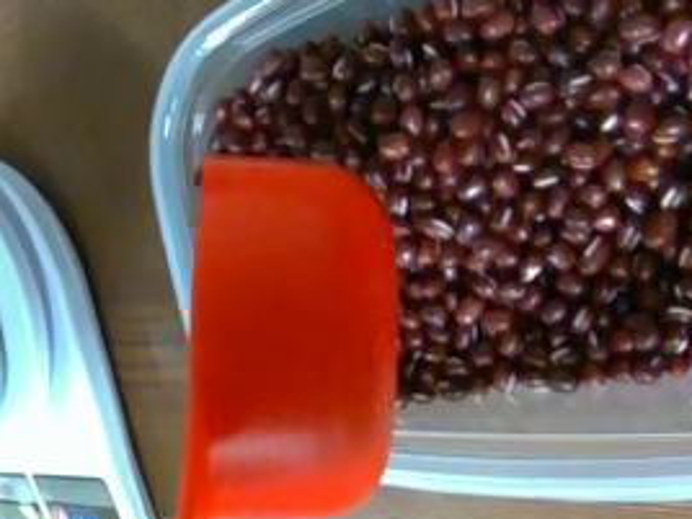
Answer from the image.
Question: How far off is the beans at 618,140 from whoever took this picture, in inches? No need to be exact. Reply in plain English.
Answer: Relative to the camera, the beans at 618,140 sits at a depth of 8 inches.

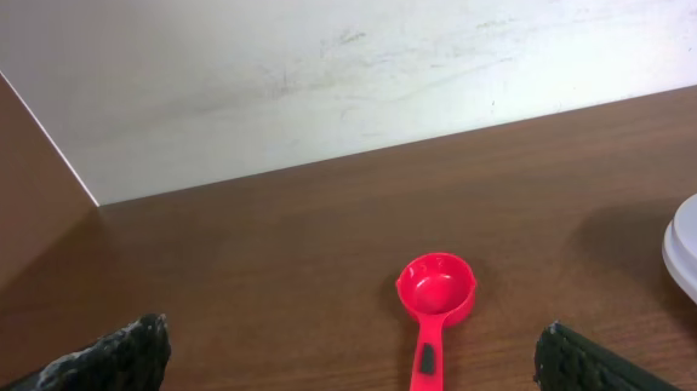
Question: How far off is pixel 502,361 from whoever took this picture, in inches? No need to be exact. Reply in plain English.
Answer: Relative to the camera, pixel 502,361 sits at a depth of 10 inches.

